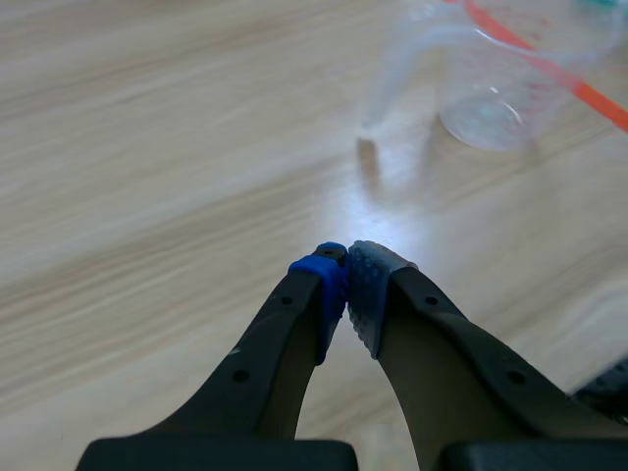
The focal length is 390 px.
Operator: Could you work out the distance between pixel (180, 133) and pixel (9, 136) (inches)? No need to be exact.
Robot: Approximately 5 inches.
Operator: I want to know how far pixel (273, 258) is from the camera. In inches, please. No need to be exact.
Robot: Approximately 9 inches.
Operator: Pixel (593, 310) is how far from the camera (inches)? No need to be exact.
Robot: Approximately 9 inches.
